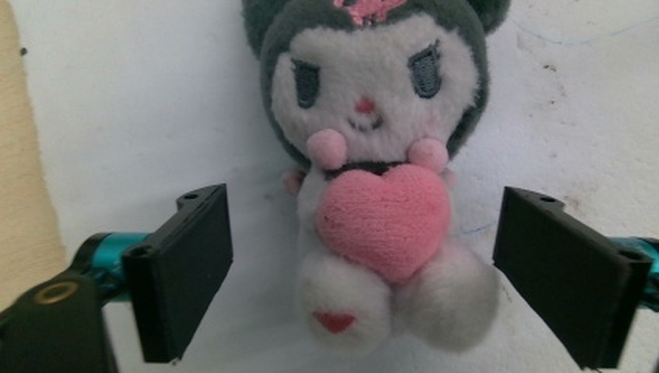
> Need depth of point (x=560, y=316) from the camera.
Roughly 0.071 meters.
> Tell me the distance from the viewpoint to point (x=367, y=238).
Depth: 0.069 meters.
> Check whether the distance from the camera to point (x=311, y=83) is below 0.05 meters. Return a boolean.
False
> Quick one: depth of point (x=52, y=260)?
I'd say 0.123 meters.
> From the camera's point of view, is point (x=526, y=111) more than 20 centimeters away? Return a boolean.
False
